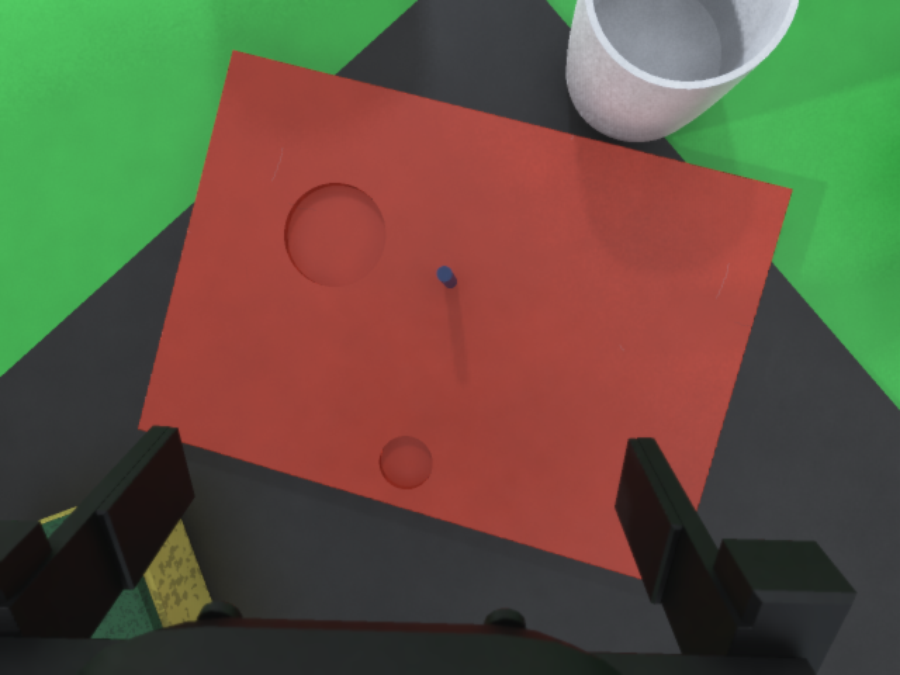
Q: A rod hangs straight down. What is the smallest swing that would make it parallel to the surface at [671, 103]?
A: 1°
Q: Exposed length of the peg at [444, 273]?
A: 2.7 centimeters
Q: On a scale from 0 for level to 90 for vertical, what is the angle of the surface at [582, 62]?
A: 88°
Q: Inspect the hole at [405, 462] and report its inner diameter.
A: 1.9 centimeters
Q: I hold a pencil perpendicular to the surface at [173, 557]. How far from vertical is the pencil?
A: 90°
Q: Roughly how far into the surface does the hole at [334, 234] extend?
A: 0.3 centimeters
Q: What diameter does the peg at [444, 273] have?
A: 0.5 centimeters
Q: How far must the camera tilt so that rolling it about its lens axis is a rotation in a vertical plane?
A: 86°
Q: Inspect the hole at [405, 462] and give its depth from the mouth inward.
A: 0.4 centimeters
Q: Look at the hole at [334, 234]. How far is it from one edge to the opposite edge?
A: 3.7 centimeters
